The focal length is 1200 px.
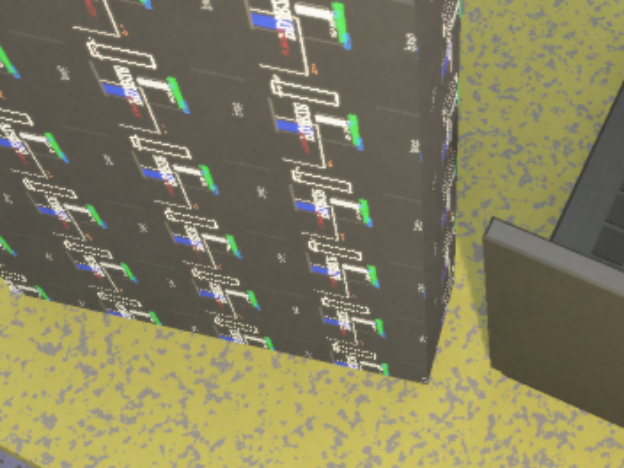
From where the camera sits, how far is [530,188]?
599mm

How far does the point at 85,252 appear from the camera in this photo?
0.522m

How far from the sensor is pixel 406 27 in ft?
0.989

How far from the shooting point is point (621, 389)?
47.4 cm

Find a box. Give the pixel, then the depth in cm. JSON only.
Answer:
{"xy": [121, 23], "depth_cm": 34.2}

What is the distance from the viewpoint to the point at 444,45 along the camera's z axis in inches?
14.17

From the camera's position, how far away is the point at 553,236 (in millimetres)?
574
